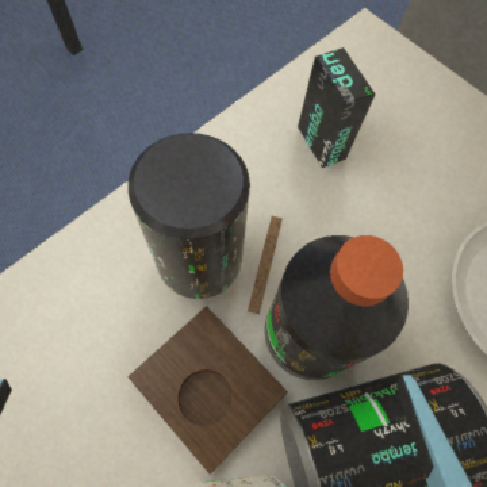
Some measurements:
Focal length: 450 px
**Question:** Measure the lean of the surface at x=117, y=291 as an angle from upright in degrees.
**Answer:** 90

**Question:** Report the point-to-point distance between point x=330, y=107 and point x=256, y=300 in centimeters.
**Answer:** 15.6

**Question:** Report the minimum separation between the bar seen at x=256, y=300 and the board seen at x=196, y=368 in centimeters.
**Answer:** 2.1

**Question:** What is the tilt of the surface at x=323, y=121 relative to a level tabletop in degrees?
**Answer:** 90

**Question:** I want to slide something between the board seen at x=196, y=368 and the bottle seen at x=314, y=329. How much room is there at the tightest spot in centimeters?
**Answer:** 1.0

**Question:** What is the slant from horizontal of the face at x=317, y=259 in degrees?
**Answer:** 53

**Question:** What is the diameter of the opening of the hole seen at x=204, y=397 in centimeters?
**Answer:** 3.6

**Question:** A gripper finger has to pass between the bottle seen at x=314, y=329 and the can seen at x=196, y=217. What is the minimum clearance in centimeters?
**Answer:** 3.4

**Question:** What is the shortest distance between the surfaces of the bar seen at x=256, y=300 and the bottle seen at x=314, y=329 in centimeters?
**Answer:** 0.6

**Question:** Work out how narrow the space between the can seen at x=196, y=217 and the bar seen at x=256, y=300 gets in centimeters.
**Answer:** 1.3

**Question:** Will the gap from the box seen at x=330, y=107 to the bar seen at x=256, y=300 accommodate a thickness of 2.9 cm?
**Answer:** Yes

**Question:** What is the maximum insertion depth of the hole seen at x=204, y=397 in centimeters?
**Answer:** 1.0

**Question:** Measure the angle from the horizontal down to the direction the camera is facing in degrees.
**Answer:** 67

